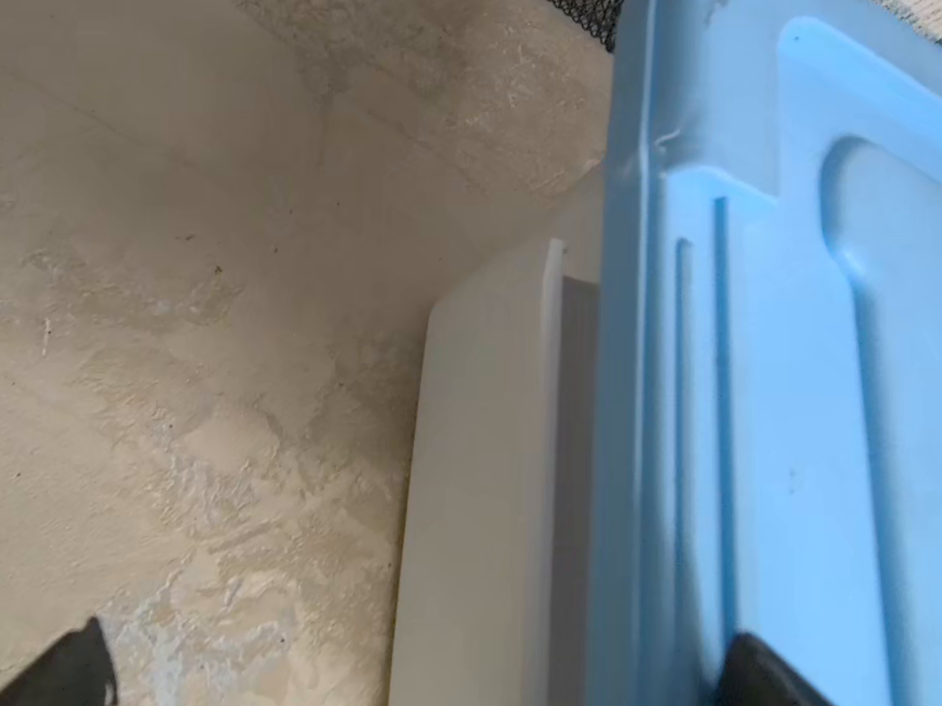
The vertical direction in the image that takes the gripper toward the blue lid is up.
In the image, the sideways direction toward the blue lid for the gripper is right.
